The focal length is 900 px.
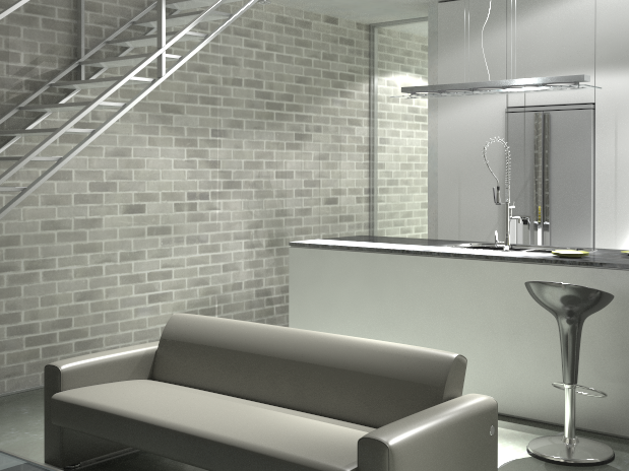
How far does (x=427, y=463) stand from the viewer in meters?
3.42

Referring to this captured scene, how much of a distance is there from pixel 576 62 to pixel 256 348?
4.00m

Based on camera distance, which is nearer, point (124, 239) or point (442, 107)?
point (124, 239)

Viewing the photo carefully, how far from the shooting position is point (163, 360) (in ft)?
16.0

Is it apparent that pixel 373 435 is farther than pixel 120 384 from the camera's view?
No

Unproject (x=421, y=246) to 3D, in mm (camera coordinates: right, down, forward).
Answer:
(732, 71, 6203)

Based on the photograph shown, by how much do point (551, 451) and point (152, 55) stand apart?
3.35 m

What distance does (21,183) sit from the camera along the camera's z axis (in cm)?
607

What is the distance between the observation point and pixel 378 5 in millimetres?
8058

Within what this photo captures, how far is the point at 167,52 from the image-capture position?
23.0 feet

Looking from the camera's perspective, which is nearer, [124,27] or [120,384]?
[120,384]

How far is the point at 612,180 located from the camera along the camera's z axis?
696 cm

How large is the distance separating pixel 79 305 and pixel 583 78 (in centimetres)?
381

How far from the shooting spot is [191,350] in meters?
4.76

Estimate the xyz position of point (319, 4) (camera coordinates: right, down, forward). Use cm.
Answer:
(5, -208, 801)

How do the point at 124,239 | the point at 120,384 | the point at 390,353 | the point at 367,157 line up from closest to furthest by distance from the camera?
the point at 390,353, the point at 120,384, the point at 124,239, the point at 367,157

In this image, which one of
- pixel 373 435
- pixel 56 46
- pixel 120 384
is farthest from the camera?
pixel 56 46

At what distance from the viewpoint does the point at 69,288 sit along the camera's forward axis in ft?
21.1

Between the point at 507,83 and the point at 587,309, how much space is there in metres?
2.03

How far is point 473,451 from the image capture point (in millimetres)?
3696

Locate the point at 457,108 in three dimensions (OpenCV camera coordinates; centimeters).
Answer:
(124, -111, 778)

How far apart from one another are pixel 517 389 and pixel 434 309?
2.37 feet

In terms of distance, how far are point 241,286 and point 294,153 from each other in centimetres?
135
